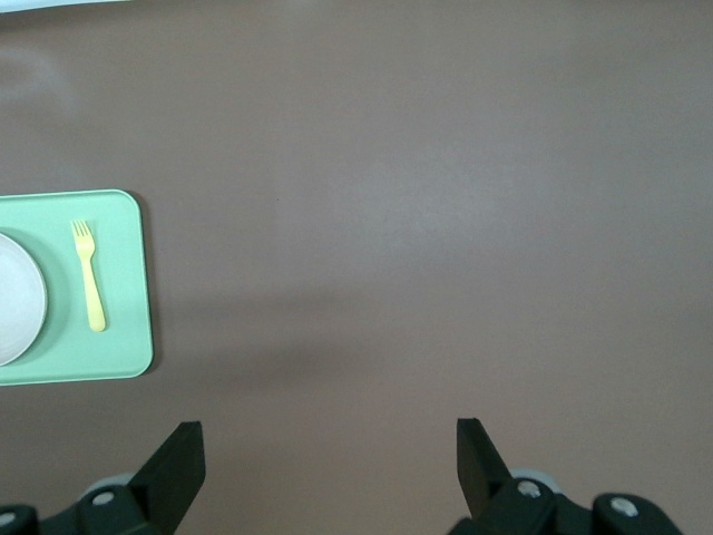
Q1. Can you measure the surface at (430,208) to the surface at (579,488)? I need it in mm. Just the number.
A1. 467

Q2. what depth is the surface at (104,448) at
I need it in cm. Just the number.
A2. 62.7

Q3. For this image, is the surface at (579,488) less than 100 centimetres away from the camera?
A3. yep

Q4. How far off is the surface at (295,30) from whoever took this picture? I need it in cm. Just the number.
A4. 58.8

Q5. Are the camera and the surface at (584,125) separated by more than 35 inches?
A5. nope

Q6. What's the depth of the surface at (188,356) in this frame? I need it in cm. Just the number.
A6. 61.7

